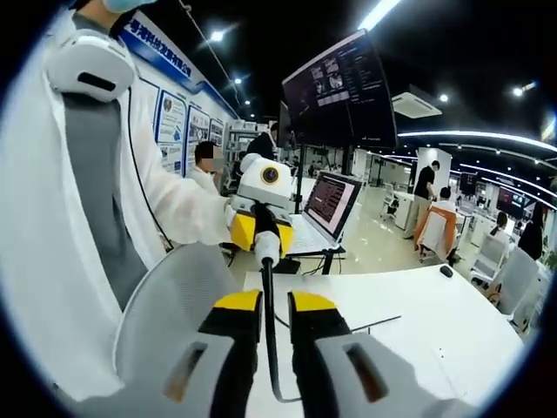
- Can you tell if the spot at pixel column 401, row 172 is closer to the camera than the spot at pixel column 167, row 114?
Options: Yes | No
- No
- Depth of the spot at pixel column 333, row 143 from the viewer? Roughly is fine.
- 2ft
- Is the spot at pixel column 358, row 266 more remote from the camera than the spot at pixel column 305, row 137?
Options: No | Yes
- Yes
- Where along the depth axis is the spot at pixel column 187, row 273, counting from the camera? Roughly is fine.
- 1ft
